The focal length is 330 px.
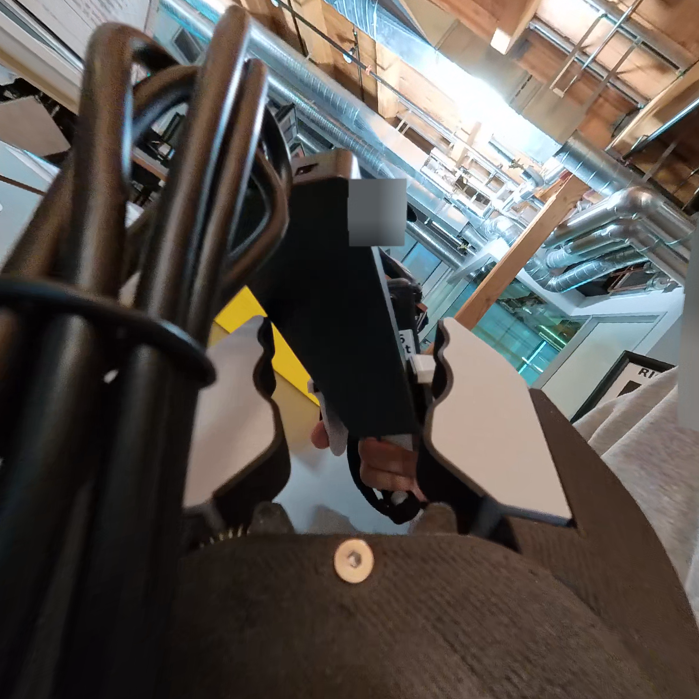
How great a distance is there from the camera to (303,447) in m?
0.319

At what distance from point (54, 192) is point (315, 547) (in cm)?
6.7

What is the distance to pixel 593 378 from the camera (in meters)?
3.045

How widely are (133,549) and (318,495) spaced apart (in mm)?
245

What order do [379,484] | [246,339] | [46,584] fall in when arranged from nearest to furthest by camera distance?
[46,584] < [246,339] < [379,484]

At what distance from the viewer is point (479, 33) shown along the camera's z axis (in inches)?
105.24

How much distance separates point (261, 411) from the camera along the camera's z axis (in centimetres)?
8.3

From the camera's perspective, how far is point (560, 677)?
0.132ft

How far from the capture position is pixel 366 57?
13.326ft

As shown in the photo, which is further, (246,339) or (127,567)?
(246,339)

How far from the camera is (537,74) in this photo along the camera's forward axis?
2.625m

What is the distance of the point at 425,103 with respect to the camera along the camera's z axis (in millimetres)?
4041

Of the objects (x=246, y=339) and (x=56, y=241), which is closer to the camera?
(x=56, y=241)

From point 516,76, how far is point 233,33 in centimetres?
305.8

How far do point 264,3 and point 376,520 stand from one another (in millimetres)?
6521

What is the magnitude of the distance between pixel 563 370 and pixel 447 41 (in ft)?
10.490

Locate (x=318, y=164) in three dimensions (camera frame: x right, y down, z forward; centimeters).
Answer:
(-0.9, -5.7, 10.0)

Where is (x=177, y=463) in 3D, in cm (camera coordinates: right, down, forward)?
(-2.4, 1.6, 4.8)

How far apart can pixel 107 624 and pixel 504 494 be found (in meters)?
0.063

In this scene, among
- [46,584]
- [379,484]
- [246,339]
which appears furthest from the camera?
[379,484]

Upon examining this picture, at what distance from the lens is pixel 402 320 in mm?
305

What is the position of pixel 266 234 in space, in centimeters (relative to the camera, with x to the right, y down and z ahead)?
(-1.9, -2.6, 7.5)
